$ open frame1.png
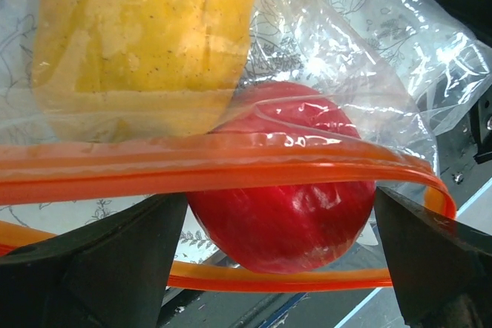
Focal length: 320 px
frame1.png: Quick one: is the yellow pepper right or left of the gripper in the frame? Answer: Left.
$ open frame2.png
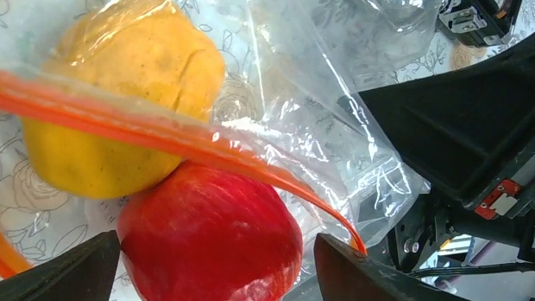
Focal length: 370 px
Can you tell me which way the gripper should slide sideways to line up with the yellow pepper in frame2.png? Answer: Left.
